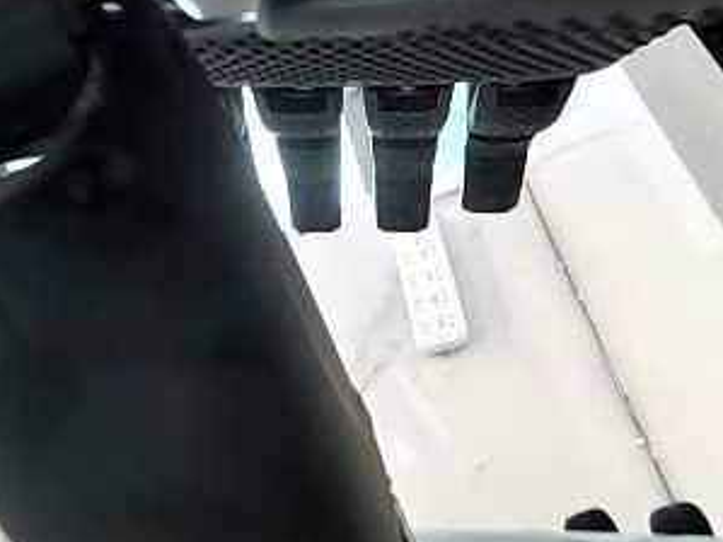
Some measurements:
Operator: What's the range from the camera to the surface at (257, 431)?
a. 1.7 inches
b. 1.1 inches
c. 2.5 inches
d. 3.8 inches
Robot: c. 2.5 inches
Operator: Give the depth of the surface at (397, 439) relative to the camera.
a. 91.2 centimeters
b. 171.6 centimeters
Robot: a. 91.2 centimeters
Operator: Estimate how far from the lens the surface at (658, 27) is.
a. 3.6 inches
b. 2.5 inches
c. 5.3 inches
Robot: b. 2.5 inches
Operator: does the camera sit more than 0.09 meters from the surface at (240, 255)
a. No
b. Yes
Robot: a. No
